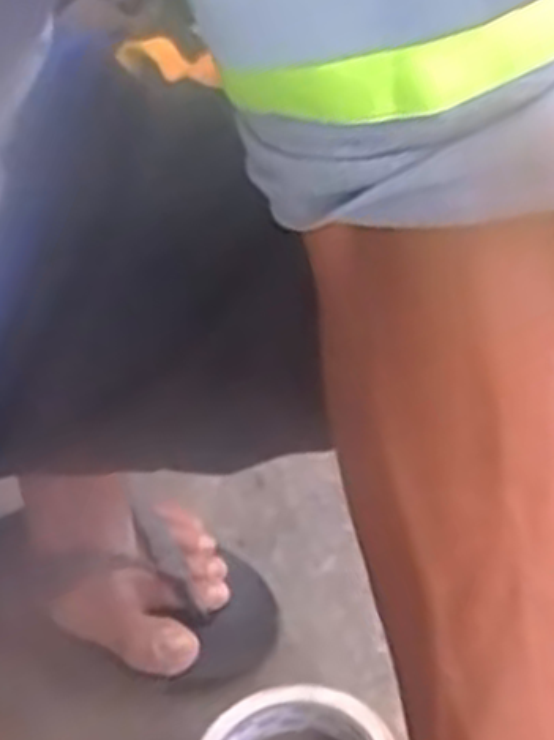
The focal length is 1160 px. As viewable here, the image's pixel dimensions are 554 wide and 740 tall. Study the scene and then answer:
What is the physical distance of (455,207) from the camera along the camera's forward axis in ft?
0.906

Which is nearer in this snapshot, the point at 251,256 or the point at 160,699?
the point at 251,256

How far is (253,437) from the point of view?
1.546 ft

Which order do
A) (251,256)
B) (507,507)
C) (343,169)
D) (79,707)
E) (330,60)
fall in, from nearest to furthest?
(330,60)
(343,169)
(507,507)
(251,256)
(79,707)

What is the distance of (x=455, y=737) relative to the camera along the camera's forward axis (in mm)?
327

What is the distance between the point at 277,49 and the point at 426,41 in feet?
0.104

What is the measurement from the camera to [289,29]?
244 millimetres

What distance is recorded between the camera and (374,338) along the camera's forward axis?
30.0 cm

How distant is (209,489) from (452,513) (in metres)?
0.403

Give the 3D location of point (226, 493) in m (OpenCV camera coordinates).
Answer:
(-0.030, 0.074, 0.698)

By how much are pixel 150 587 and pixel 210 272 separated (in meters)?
0.225

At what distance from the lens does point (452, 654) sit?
0.322m

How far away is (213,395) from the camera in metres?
0.471

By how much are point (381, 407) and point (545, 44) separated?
102 mm

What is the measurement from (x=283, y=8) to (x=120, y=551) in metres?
0.420

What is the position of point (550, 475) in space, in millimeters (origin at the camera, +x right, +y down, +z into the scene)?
(75, 29, 314)

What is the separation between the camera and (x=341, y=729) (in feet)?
1.865

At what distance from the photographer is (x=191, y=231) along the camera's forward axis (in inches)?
17.97

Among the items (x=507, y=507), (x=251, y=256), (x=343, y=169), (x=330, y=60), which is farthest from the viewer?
(x=251, y=256)

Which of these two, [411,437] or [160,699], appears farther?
[160,699]

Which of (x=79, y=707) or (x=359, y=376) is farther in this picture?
(x=79, y=707)

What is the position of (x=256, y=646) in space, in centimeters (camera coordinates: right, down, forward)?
(-1.0, 14.5, 60.7)
